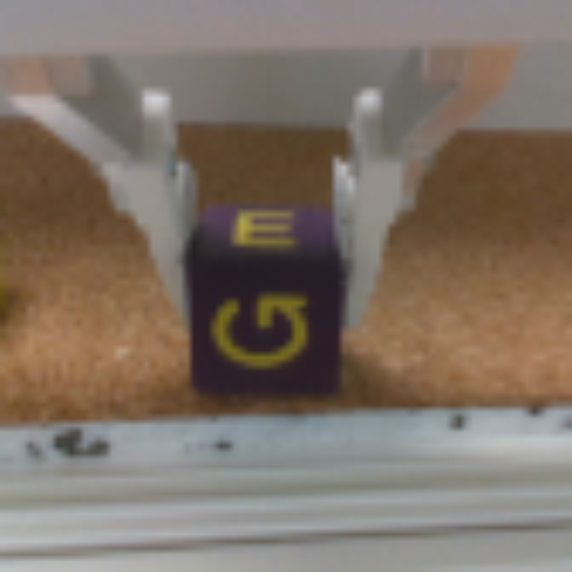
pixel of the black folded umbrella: can't see any black folded umbrella
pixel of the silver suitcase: no silver suitcase in this image
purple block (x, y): (275,309)
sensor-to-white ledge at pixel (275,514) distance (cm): 17
